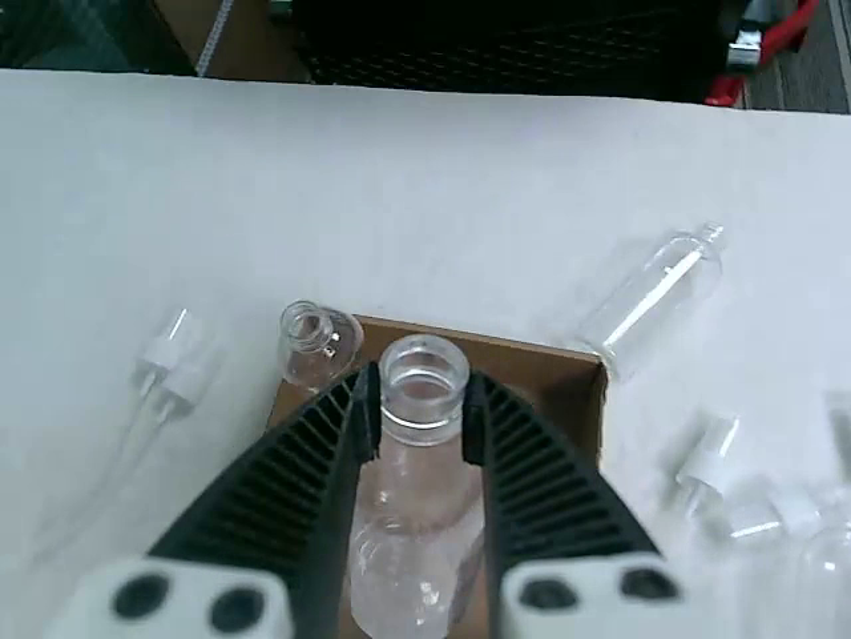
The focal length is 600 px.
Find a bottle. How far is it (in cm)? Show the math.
Pixel: (681, 273)
Endpoints: (638, 272), (682, 316)
Apparent size = √((682 - 638)² + (316 - 272)²) = 62 px
True size ≈ 3.8 cm
Distance = focal length · true size / apparent size = 600 · 3.8 / 62 = 36.8 cm
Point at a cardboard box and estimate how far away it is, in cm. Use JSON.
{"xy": [563, 382], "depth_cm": 31.1}
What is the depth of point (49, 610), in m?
0.309
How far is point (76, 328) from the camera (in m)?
0.393
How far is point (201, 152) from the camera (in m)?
0.460
